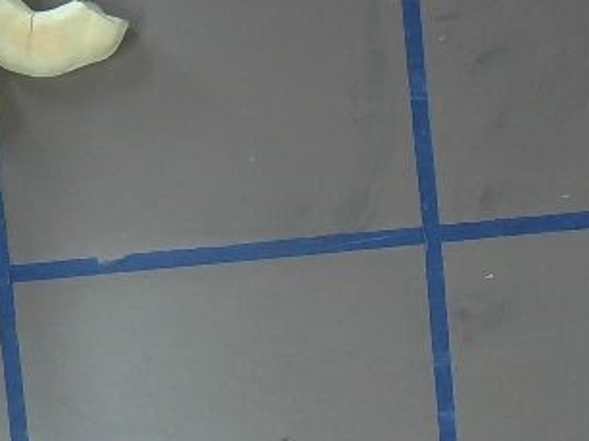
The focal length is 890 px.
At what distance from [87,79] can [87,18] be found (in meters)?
0.04

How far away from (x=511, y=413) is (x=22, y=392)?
0.924 ft

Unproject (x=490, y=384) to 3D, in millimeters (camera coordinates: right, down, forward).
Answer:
(112, 94, 500)

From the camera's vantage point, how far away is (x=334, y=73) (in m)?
0.51

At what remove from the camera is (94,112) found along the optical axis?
0.51 metres

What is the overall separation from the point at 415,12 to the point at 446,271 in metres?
0.15

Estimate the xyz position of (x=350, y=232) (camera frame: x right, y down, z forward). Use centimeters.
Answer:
(3.2, 0.7, 50.4)

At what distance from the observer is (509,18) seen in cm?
50.1

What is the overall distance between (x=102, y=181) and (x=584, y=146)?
27.4 centimetres

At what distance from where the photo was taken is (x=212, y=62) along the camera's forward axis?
509mm

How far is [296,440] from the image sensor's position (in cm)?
50.5

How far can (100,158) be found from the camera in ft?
1.68

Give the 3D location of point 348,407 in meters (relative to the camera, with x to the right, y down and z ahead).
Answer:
(0.031, 0.108, 0.504)

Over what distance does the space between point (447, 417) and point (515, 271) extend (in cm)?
9.2

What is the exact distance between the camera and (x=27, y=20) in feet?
1.61

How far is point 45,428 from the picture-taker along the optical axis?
0.51m

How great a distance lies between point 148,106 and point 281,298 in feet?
0.43

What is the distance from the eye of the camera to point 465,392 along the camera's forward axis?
501mm
